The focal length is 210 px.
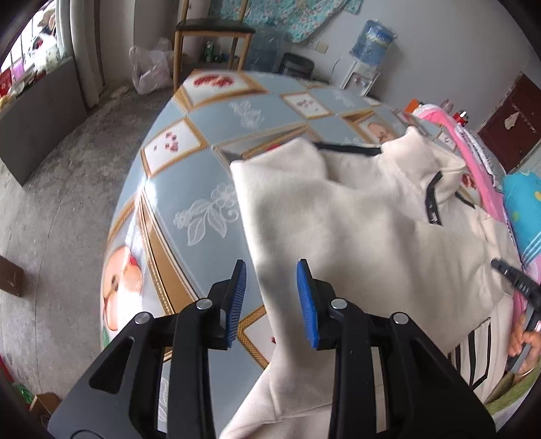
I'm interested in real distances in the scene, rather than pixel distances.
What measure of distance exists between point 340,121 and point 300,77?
4.105 feet

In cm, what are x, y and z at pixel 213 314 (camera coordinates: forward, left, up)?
(7.2, 2.3, -3.8)

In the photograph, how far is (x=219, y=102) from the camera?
227 mm

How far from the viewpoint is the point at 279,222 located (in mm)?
147

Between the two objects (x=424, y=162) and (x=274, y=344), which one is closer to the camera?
(x=274, y=344)

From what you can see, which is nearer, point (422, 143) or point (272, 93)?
point (422, 143)

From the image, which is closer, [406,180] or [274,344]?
[274,344]

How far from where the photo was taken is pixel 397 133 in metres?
0.33

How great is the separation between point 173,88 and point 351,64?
4.364ft

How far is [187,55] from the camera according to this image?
106.2 centimetres

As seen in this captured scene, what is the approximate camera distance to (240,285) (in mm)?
99

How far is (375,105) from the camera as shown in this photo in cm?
36.6

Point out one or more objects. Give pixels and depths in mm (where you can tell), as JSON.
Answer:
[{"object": "water bottle", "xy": [372, 41]}, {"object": "wooden chair", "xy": [214, 26]}, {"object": "blue cushion", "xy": [524, 199]}, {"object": "cream zip-up jacket", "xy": [355, 236], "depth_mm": 161}]

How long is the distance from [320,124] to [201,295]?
0.812 feet

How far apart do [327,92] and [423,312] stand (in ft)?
1.21

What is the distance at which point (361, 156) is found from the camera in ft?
0.77

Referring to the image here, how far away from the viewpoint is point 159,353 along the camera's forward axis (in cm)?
5.6

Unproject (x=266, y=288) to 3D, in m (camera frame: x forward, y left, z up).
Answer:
(0.129, 0.003, -0.047)
